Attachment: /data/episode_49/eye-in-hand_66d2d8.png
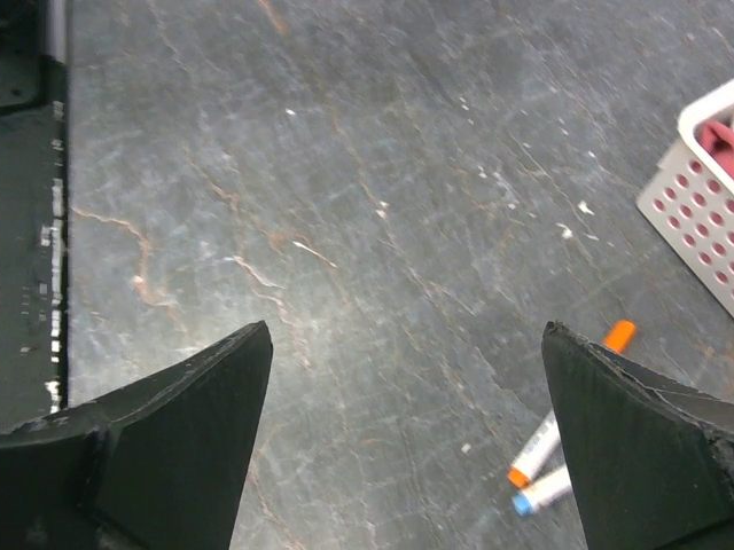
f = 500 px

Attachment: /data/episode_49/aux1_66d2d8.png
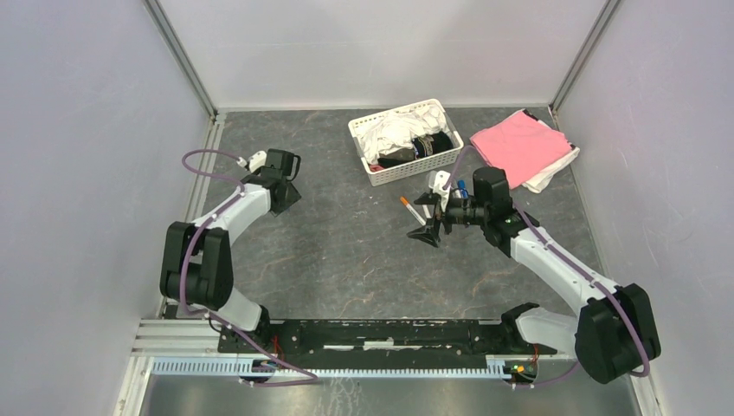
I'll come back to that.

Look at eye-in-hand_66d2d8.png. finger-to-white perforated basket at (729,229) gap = 231 millimeters.
